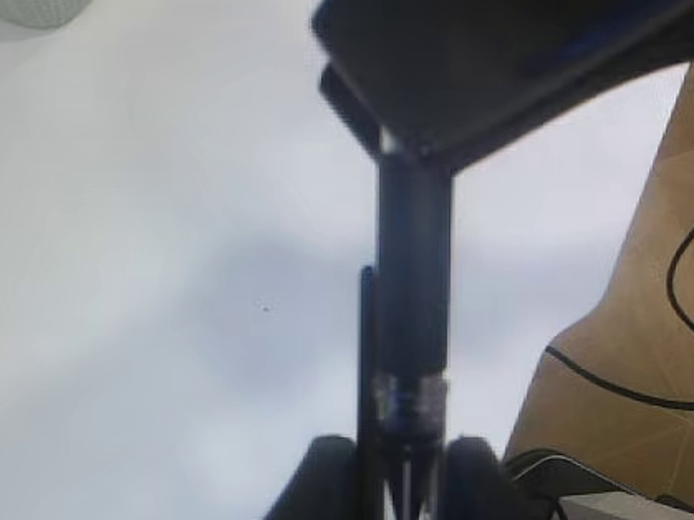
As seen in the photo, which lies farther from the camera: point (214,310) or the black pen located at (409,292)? point (214,310)
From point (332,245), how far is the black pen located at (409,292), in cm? approx. 42.8 cm
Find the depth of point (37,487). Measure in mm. approx. 459 mm
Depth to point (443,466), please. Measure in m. approx. 0.103 m
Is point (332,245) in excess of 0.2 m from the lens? yes
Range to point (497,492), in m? approx. 0.097 m
